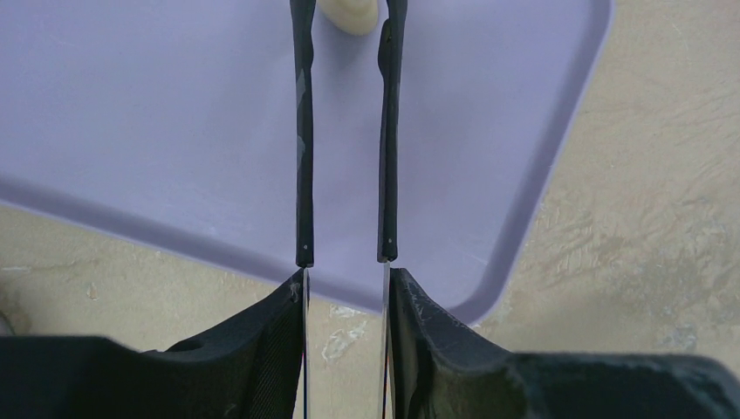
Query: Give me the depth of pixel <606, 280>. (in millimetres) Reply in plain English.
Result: The camera sees pixel <606, 280> at a depth of 241 millimetres.
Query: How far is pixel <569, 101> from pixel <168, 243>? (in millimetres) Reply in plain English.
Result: Taking depth into account, pixel <569, 101> and pixel <168, 243> are 235 millimetres apart.
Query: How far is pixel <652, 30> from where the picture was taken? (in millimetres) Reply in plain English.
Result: The distance from the camera to pixel <652, 30> is 220 millimetres.
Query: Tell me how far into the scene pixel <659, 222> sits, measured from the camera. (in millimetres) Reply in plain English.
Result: The camera is separated from pixel <659, 222> by 241 millimetres.
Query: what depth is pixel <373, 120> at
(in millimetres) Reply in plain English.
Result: Pixel <373, 120> is at a depth of 201 millimetres.
